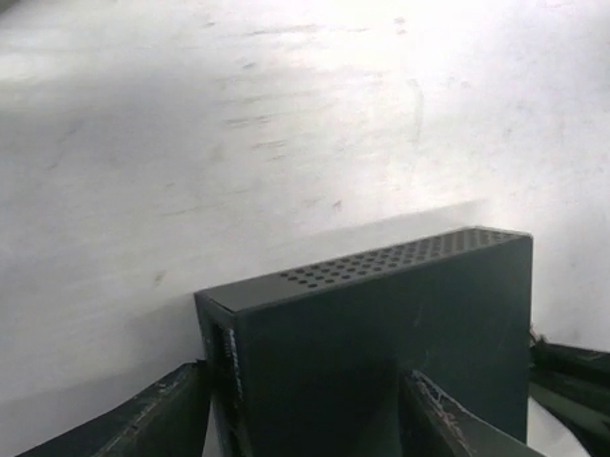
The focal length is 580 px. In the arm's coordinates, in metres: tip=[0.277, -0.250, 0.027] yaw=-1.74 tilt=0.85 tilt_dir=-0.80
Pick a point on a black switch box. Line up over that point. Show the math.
Black switch box: pixel (320, 328)
Going straight down, the gripper lands at: (300, 378)
Gap right in the picture ≈ 0.003 m
Gap up in the picture ≈ 0.015 m
Picture right, in the arm's axes = (cos(yaw), sin(yaw)) = (cos(-1.74), sin(-1.74)) = (-0.168, -0.986)
Picture up, in the arm's axes = (-sin(yaw), cos(yaw)) = (0.986, -0.168)
Move = gap right × picture right + gap up × picture up = 0.003 × (-0.168, -0.986) + 0.015 × (0.986, -0.168) = (0.014, -0.005) m
Goal = tip + move = (0.277, -0.250) + (0.014, -0.005) = (0.291, -0.255) m
Distance to move = √(0.014² + (-0.005)²) = 0.015 m
Lined up before moving (within 0.02 m)? 0.015 < 0.02, so yes
